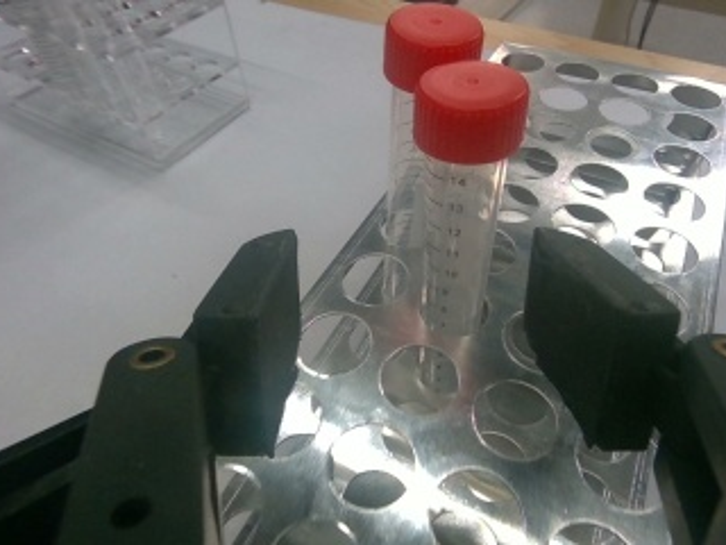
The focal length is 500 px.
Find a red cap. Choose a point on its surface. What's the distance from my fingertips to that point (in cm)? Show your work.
Where the fingertips would meet: pixel (417, 301), depth ≈ 11.2 cm
Red cap: pixel (434, 30), depth ≈ 10.0 cm
Forward = object depth - fingertip depth = 10.0 - 11.2 = -1.2 cm
Right of the fingertips ≈ 0.3 cm
Down from the fingertips ≈ -5.6 cm
Distance = sqrt(forward^2 + right^2 + down^2) = sqrt((-1.2)^2 + 0.3^2 + (-5.6)^2) = 5.7 cm
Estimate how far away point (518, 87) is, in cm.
8.8
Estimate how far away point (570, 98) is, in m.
0.196
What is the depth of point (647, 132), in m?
0.180
